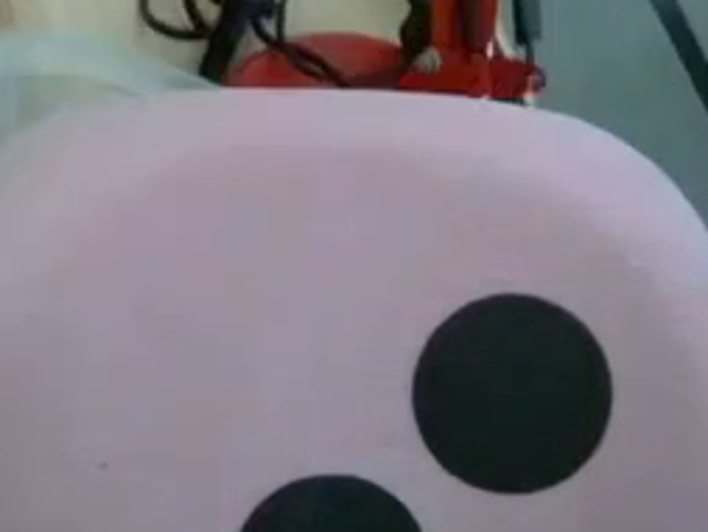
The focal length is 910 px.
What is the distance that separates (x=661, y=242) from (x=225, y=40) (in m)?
0.324

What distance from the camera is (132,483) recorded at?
70mm

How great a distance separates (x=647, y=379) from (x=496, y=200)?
0.063 feet

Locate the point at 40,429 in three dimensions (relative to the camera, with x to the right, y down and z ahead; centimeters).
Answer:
(-2.5, 1.3, 6.9)

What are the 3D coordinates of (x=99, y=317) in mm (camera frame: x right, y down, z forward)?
(-20, 4, 70)

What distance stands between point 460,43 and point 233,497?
0.277m

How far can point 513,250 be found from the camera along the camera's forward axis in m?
0.076

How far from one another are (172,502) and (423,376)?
0.023 metres

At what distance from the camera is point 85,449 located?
2.75 inches

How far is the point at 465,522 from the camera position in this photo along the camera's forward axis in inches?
2.93

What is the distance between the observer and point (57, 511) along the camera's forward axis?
0.228 ft

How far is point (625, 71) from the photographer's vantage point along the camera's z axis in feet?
6.356

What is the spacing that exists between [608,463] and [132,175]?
45mm

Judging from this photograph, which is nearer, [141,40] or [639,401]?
[639,401]

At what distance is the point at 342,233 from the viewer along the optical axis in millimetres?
74

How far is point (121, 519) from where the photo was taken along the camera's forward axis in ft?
0.230

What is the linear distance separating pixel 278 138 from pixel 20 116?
132 mm

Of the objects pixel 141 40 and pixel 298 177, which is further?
pixel 141 40

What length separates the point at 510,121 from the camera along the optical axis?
79 mm

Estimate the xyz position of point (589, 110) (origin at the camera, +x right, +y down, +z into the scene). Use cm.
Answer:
(43.9, -29.4, 184.0)

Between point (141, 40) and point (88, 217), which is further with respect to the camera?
point (141, 40)
